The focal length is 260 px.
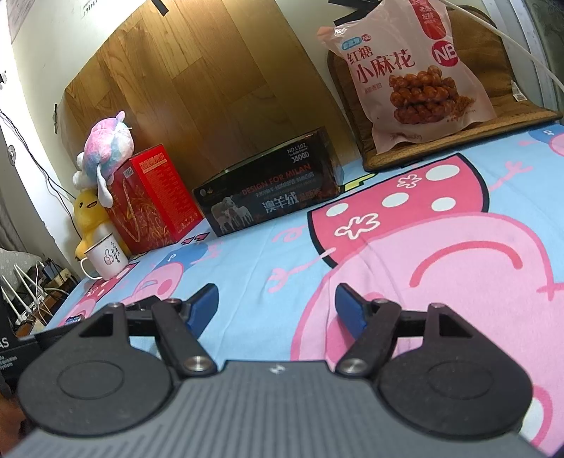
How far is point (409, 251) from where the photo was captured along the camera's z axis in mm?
173

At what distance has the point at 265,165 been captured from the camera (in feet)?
1.092

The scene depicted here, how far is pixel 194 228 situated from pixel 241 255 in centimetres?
26.8

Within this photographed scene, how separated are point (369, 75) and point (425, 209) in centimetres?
24.5

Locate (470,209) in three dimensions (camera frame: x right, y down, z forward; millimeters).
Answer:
(157, -14, 168)

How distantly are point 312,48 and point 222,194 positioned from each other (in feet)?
1.003

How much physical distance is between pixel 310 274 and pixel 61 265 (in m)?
0.834

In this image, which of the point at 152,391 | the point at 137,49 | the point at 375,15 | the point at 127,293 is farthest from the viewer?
the point at 137,49

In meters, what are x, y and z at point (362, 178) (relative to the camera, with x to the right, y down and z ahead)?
(0.121, -0.066, 0.343)

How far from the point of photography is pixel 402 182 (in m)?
0.268

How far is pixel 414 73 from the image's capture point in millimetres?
285

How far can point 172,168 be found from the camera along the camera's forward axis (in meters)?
0.528

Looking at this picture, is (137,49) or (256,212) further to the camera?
(137,49)

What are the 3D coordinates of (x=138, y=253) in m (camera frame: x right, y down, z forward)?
(-0.324, 0.064, 0.572)

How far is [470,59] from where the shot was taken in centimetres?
29.2

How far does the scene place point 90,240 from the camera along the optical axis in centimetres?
51.2

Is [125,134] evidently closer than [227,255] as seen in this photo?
No

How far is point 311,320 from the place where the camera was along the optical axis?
16.7 cm

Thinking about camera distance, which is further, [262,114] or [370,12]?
[262,114]

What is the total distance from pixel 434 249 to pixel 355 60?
321mm

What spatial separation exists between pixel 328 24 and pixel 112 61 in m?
0.506

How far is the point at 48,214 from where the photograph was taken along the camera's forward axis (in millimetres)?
583

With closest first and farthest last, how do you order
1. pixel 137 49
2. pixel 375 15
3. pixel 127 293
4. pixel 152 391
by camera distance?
1. pixel 152 391
2. pixel 375 15
3. pixel 127 293
4. pixel 137 49
